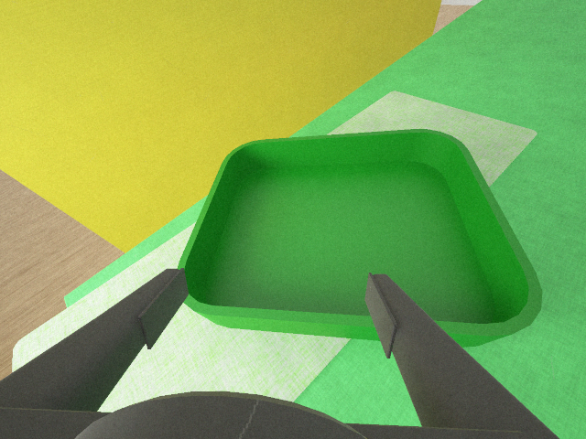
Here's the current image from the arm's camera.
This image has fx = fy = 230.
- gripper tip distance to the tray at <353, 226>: 187 millimetres
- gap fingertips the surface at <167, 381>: 187 millimetres
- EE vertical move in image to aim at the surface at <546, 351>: down
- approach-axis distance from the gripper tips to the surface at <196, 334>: 84 millimetres
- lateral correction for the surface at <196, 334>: left: 89 millimetres
